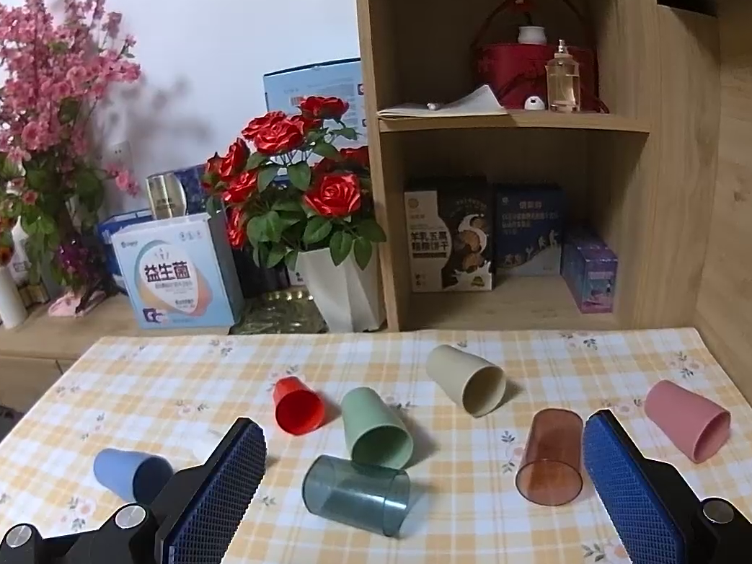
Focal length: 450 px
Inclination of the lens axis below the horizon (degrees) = 23 deg
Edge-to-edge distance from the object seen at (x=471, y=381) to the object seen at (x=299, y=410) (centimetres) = 15 cm
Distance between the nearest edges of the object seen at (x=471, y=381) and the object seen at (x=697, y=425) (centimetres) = 19 cm
